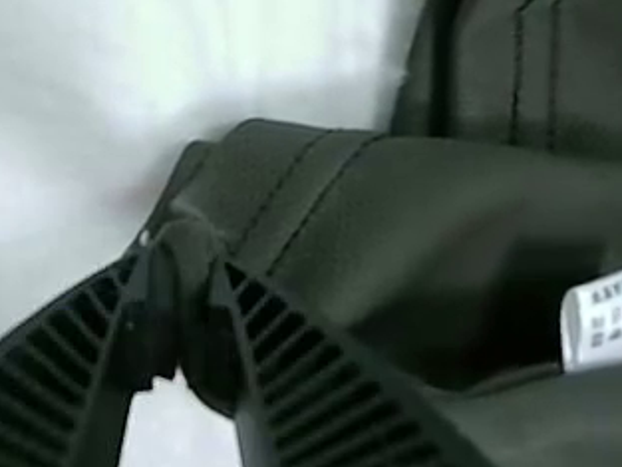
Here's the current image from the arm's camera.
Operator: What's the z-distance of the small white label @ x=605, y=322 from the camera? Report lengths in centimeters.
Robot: 15.1 centimeters
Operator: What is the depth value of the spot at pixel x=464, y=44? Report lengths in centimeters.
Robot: 13.7 centimeters
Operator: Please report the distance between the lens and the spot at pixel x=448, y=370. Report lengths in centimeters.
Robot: 15.2 centimeters
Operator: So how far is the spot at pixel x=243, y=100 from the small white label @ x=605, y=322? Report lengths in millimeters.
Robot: 68 millimeters
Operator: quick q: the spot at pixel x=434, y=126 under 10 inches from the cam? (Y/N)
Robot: Y
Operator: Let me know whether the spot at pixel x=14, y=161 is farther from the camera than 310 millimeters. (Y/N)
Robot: N
